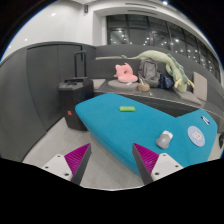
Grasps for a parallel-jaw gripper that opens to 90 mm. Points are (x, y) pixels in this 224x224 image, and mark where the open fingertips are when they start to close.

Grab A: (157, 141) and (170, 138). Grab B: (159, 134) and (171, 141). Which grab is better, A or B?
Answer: B

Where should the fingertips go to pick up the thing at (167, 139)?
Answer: [[158, 136], [171, 143]]

